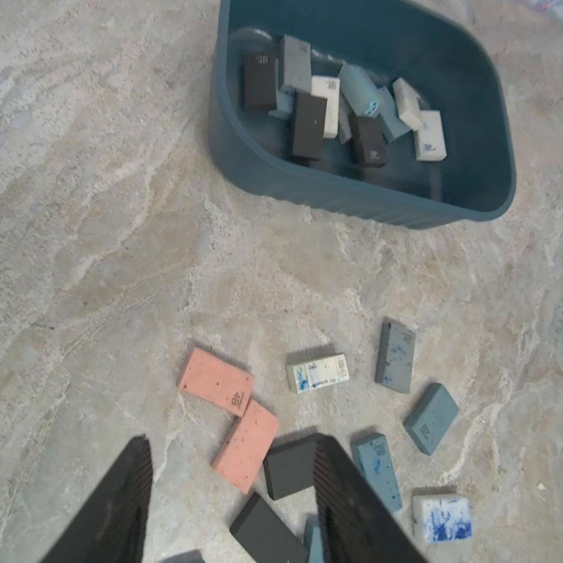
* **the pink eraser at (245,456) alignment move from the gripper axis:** right: 0.2 inches, then down: 4.6 inches
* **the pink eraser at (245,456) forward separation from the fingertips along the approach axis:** 3.1 inches
